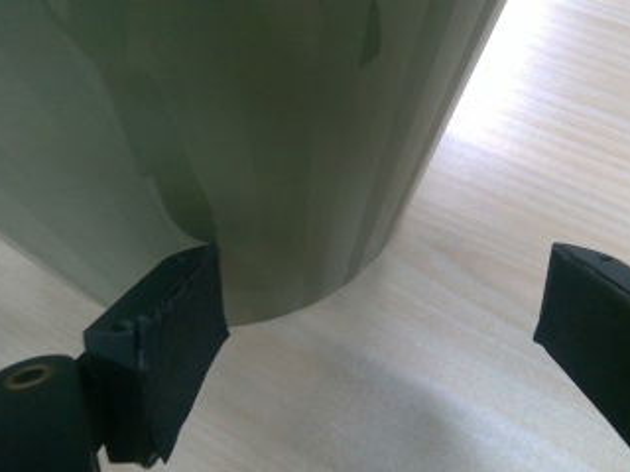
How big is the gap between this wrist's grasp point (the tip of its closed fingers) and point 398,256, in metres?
0.06

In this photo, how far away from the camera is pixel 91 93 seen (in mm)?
68

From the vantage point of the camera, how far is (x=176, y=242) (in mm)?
87

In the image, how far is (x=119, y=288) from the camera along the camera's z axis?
0.11 m

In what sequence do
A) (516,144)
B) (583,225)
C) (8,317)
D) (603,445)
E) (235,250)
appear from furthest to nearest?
(516,144) > (583,225) > (8,317) > (603,445) > (235,250)

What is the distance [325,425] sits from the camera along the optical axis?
0.442ft

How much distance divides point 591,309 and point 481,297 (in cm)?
8.4

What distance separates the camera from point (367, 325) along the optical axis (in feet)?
0.50

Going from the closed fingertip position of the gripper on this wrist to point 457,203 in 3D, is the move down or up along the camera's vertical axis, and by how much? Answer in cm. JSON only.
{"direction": "up", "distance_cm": 2.1}

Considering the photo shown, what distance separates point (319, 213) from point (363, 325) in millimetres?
60

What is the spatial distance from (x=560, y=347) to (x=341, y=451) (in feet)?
0.25

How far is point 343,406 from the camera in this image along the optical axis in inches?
5.44

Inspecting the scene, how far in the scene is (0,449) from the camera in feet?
0.15

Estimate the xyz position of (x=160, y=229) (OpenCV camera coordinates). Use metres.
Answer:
(-0.029, -0.001, 0.082)

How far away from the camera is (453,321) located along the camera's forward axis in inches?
6.06

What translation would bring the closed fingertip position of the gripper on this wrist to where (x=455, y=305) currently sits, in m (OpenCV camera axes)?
(0.037, 0.020, 0.046)

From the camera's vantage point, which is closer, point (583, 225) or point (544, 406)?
point (544, 406)

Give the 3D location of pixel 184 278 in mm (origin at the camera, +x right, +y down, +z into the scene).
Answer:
(-22, 7, 75)

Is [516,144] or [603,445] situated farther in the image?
[516,144]

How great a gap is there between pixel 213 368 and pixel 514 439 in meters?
0.10

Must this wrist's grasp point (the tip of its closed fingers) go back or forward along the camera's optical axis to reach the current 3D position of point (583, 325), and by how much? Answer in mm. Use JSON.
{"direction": "back", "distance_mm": 33}

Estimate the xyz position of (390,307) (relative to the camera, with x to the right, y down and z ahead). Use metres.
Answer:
(0.028, 0.027, 0.157)

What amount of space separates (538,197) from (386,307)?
0.09 metres

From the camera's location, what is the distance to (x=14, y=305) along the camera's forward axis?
0.16 m

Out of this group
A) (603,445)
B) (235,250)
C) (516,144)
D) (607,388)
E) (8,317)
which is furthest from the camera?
(516,144)

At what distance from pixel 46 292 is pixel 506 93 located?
232mm
